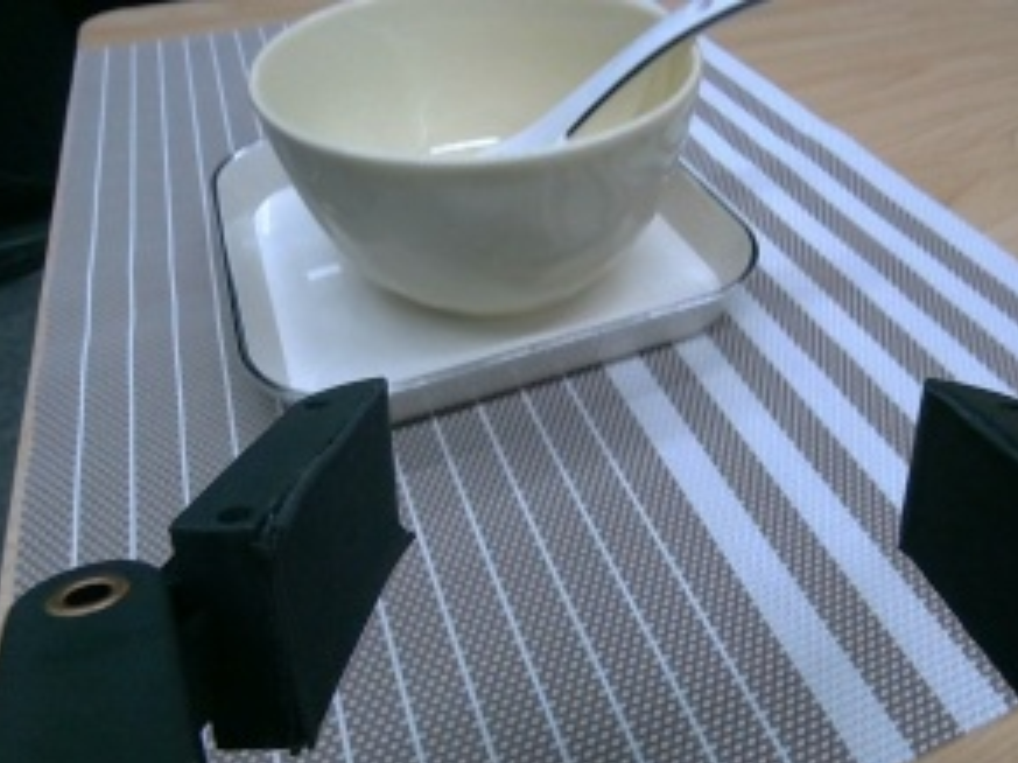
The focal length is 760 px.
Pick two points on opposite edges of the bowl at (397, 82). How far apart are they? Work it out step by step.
Actual size ≈ 9.9 cm
Edges: (278, 157), (676, 157)
Size in the image = 676 - 278 = 398 px
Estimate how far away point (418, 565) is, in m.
0.174
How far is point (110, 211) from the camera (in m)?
0.281
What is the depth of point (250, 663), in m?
0.071
